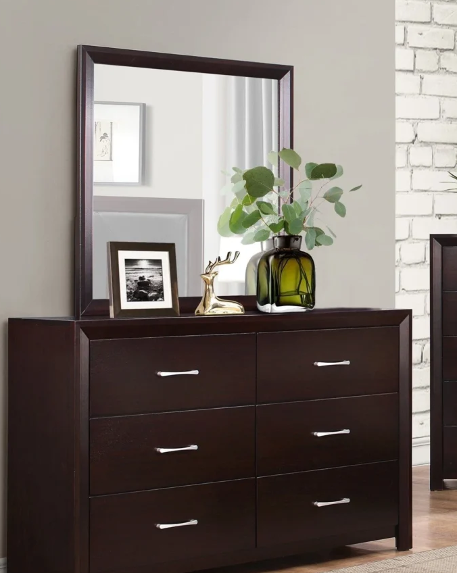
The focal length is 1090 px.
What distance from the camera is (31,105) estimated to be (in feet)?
10.0

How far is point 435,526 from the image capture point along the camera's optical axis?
12.0 feet

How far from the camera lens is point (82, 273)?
3108 mm

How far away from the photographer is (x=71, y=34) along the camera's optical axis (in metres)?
3.14

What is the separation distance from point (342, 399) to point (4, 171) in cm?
117

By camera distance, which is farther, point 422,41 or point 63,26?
point 422,41

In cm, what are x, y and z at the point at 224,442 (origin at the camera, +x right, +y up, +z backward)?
(-1, -43, -297)

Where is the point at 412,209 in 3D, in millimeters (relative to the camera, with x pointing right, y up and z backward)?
(810, 340, -4810)

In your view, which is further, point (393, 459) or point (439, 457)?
point (439, 457)

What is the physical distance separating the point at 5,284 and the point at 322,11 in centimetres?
149

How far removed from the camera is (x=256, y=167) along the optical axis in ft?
10.9

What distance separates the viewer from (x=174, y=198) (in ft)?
10.8

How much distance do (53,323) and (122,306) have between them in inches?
10.0

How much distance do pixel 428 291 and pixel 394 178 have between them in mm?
1190

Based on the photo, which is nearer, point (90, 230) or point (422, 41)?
point (90, 230)

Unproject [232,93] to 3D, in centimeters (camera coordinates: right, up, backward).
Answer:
(1, 61, -343)

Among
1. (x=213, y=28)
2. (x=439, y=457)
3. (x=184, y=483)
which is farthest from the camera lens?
(x=439, y=457)

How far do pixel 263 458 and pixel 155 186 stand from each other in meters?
0.87

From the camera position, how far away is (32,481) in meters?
2.87

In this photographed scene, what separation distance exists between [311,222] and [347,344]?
0.58 meters

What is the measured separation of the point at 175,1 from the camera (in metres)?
3.37

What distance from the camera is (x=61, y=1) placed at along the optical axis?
3.12m

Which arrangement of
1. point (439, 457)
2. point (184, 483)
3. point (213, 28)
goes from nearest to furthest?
1. point (184, 483)
2. point (213, 28)
3. point (439, 457)
